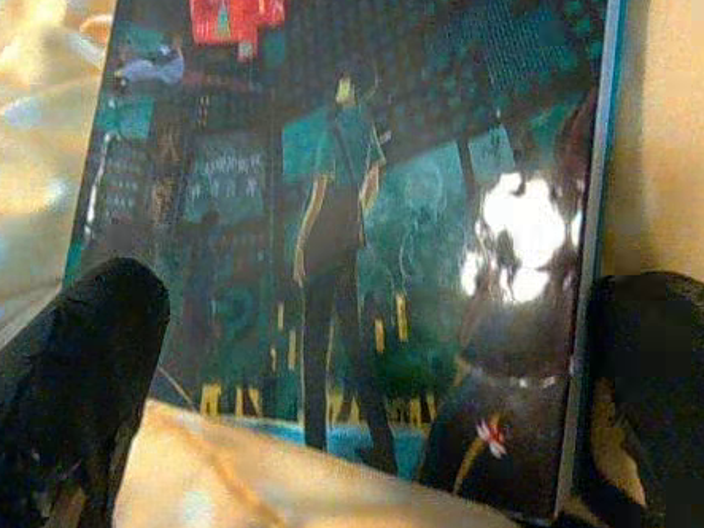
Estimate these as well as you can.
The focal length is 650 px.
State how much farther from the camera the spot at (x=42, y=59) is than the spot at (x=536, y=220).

approximately 0.116 meters

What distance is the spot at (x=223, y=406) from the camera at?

approximately 0.143 meters

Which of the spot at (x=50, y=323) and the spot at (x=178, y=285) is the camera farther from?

the spot at (x=178, y=285)

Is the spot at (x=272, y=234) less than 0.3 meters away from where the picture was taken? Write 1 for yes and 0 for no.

1

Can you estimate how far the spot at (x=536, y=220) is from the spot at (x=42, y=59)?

approximately 0.185 meters

